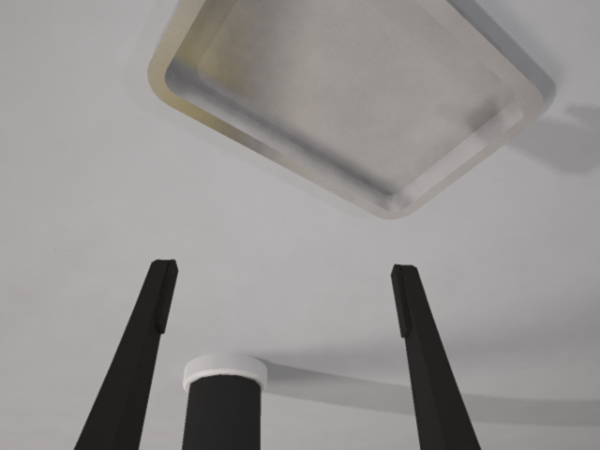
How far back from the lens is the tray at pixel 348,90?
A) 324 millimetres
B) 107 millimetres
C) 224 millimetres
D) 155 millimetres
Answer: C) 224 millimetres
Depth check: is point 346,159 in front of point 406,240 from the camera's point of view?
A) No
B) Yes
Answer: B) Yes
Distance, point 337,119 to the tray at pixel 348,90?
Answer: 18 millimetres
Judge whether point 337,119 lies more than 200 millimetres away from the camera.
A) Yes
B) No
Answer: A) Yes
